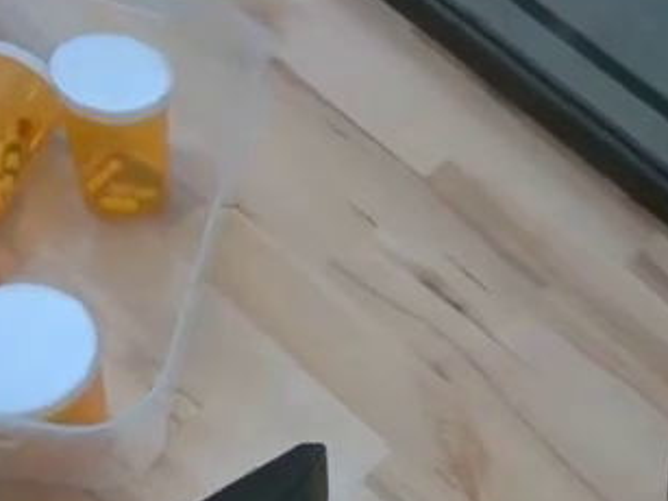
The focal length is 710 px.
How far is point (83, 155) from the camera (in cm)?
29.7
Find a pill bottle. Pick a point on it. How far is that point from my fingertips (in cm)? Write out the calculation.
Where the fingertips would meet: at (502, 468), depth ≈ 10.9 cm
Pill bottle: at (109, 72), depth ≈ 27.7 cm
Forward = object depth - fingertip depth = 27.7 - 10.9 = 16.8 cm
Right of the fingertips ≈ -13.8 cm
Down from the fingertips ≈ -12.7 cm
Distance = √(forward² + right² + down²) = √(16.8² + (-13.8)² + (-12.7)²) = 25.2 cm
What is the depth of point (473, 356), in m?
0.345
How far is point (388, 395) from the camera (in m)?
0.323
